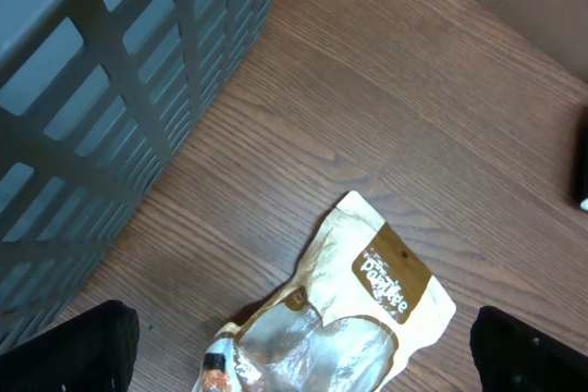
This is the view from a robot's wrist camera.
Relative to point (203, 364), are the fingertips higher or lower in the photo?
The fingertips are higher in the photo.
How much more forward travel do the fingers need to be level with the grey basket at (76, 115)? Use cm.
Close to 4 centimetres.
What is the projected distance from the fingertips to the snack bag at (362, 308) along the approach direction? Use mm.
Something like 152 millimetres.
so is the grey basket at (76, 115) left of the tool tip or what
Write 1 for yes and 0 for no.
1
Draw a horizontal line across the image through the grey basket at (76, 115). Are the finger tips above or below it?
The finger tips appear below the grey basket at (76, 115) in the image.
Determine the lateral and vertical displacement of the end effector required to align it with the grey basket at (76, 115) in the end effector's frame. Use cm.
Move 7 centimetres left and 5 centimetres up.
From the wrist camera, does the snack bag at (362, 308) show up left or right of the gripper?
My answer: right.
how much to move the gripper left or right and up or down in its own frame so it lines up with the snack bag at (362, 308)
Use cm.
Shift 5 centimetres right and 14 centimetres down.
